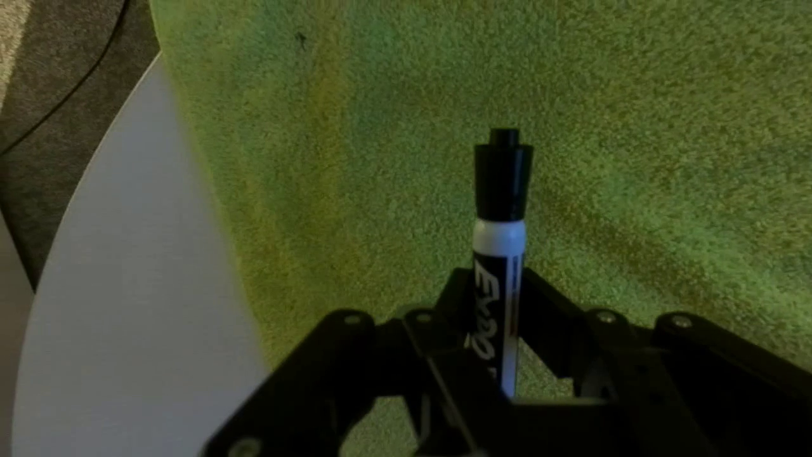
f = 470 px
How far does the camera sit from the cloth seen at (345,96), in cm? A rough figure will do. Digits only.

21

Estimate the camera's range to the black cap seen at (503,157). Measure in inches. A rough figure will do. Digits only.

5

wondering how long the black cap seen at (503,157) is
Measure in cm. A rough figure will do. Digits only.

3

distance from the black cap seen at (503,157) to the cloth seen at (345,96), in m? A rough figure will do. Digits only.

0.10

